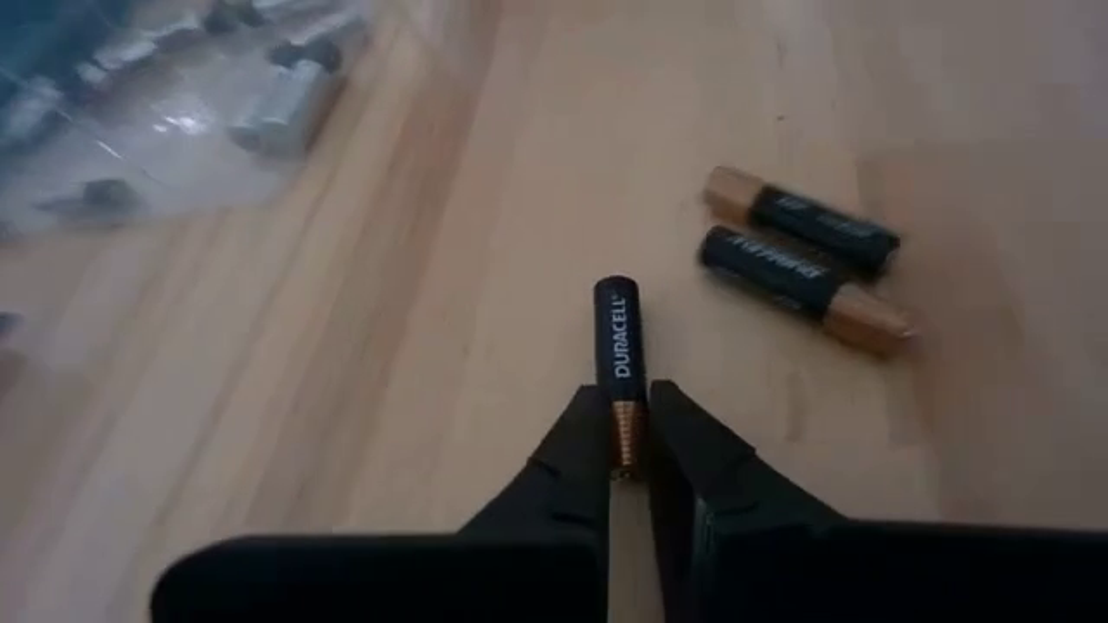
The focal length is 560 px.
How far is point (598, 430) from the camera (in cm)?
8.4
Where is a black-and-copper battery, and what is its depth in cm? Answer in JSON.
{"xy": [620, 362], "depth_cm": 10.8}
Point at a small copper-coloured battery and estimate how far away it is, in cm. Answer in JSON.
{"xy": [802, 286], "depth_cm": 11.0}
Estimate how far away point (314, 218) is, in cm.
18.2
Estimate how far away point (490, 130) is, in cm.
18.1
